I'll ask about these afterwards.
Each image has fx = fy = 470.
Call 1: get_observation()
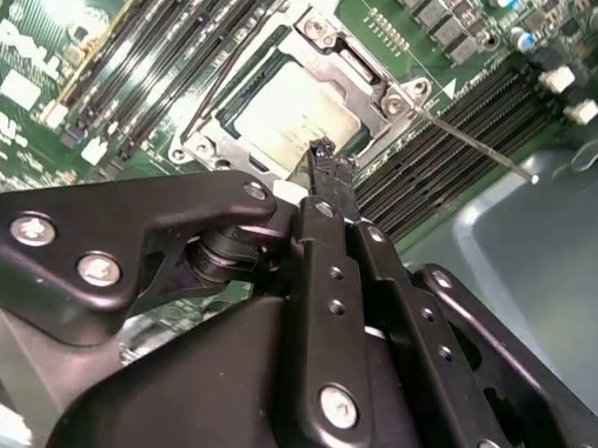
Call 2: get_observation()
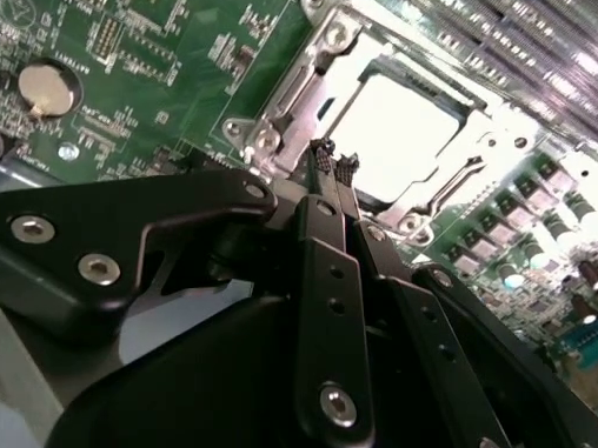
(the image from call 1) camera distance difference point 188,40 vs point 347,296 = 3.4 inches
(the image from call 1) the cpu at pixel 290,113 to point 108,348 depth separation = 4.7 inches
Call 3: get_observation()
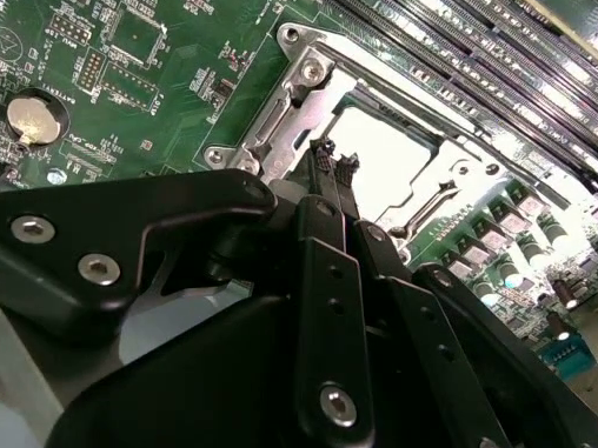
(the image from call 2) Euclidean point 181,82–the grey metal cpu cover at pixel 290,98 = 1.6 inches
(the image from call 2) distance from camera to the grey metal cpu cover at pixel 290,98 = 6.4 inches
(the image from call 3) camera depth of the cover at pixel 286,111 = 6.6 inches
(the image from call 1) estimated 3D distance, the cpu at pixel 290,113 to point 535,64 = 3.8 inches
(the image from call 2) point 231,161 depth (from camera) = 7.4 inches
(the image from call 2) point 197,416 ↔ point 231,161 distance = 5.3 inches
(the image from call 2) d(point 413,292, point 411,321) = 0.5 inches
